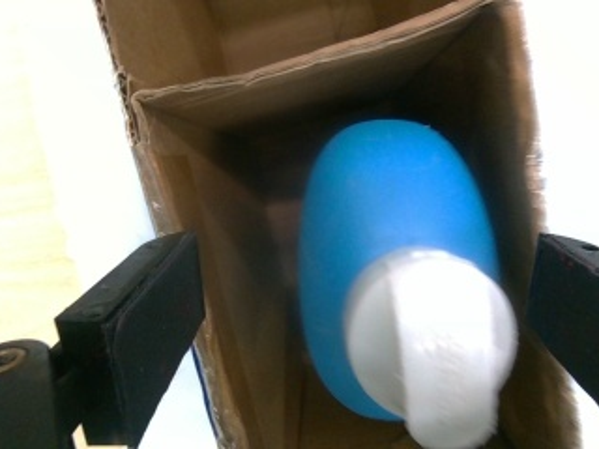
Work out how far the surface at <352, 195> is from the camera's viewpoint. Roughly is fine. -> 0.11 m
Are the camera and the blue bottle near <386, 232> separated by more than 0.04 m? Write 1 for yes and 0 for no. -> 1
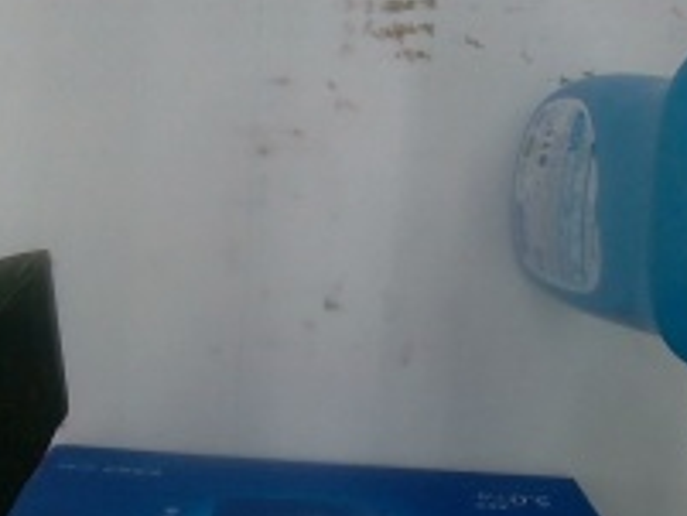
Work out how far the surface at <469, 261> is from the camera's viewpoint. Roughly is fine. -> 0.33 m
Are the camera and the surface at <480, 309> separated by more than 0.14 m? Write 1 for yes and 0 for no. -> 1
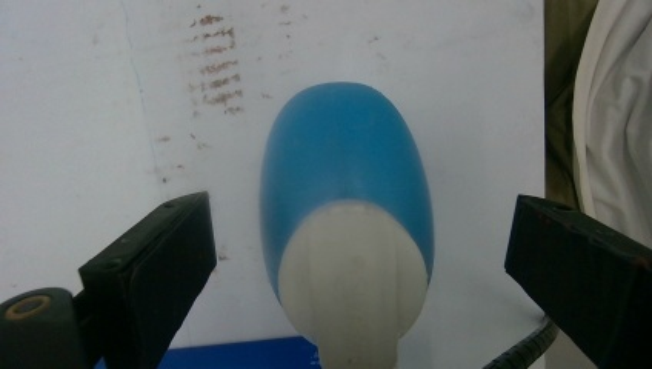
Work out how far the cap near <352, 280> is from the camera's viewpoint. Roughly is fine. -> 0.06 m
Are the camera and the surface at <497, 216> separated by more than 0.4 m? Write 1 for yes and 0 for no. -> 0
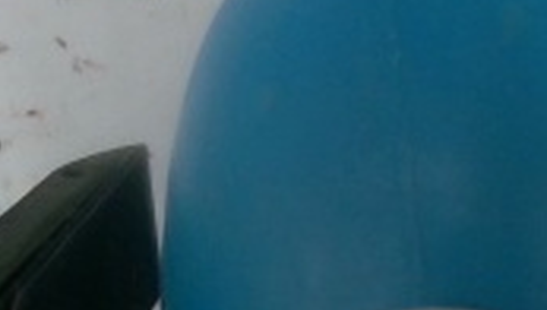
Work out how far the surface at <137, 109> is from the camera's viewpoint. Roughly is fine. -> 0.23 m
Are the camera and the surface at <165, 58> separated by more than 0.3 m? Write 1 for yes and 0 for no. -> 0
